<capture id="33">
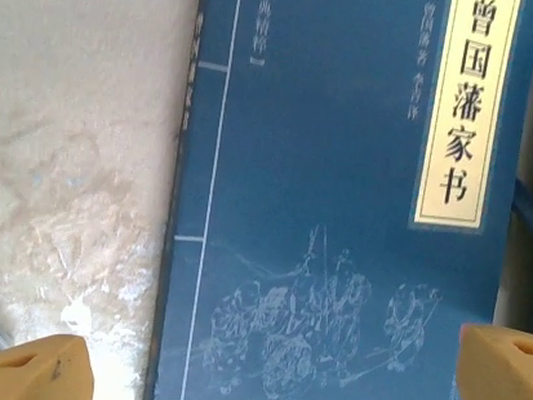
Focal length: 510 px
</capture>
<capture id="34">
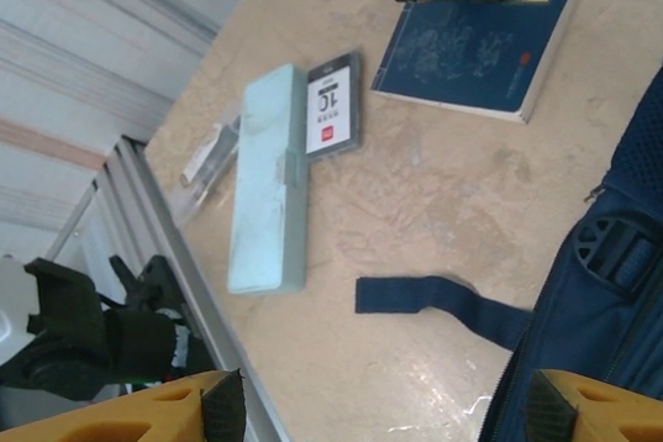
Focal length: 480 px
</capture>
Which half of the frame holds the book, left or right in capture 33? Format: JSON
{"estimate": "right"}
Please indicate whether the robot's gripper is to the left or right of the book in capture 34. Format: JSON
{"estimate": "left"}
